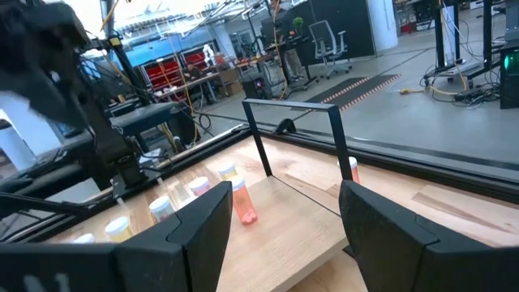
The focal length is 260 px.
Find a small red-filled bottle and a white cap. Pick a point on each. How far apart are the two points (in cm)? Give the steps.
Small red-filled bottle: pixel (242, 203), depth ≈ 34.8 cm
White cap: pixel (160, 203), depth ≈ 36.5 cm
Difference across the image ≈ 11.7 cm
Depth difference = 36.5 - 34.8 = 1.7 cm
Straight-line distance = √(difference across the image² + depth difference²) = √(11.7² + 1.7²) = 11.8 cm
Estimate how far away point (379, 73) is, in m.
3.463
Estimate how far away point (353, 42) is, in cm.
387.0
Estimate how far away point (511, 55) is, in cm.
171.2
